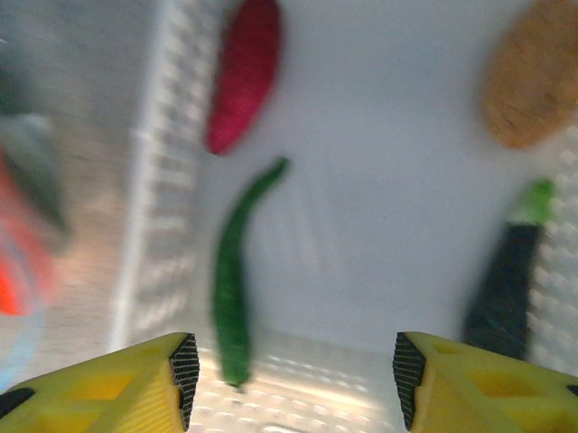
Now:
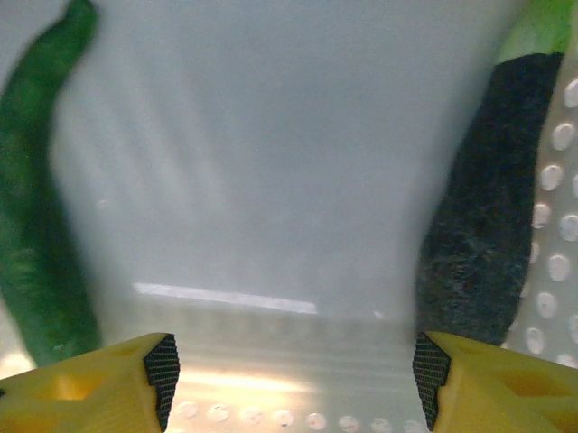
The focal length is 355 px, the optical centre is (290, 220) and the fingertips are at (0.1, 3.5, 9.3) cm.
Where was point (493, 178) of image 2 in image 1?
[504, 287]
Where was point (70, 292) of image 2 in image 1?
[243, 315]
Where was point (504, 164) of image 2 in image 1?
[510, 280]
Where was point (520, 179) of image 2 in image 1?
[518, 292]
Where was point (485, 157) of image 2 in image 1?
[501, 274]
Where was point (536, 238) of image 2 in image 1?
[527, 333]
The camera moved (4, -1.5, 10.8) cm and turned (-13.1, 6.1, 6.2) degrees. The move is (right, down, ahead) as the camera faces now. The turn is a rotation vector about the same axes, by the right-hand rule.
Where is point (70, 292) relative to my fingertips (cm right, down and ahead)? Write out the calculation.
Match in image 1: (243, 315)
Lens distortion: small
Corrected for the turn = (243, 315) rotated by (13.1, -6.1, -6.2) degrees = (212, 239)
Disparity in x = 212 - 70 = 142 px
Pixels from centre = 212 - 290 = -78 px
Depth = (focal length * move right - pixels from centre * move ahead) / disparity = (355 * 4 - (-78) * 10.8) / 142 = (1420 - (-842.4)) / 142 = 2262.4 / 142 = 15.9 cm
Right of the camera: about -10.0 cm
Down from the camera: about 3.3 cm
From the fingertips = (right, down, depth) - fingertips = (-10.0, 3.3, 15.9) - (0.1, 3.5, 9.3) = (-10.1, -0.2, 6.6) cm
Is that point where the fingertips would close? no
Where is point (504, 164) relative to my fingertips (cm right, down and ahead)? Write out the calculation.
Match in image 1: (510, 280)
Lens distortion: too large to triangulate
Estimated depth: about 12.5 cm
Right of the camera = (x - centre x) * depth / focal length = (504 - 290) * 12.5 / 355 = 7.5 cm
Down from the camera = (y - centre y) * depth / focal length = (164 - 220) * 12.5 / 355 = -2.0 cm
From the fingertips = (right, down, depth) - fingertips = (7.5, -2.0, 12.5) - (0.1, 3.5, 9.3) = (7.4, -5.5, 3.2) cm
Is that point where the fingertips would close? no
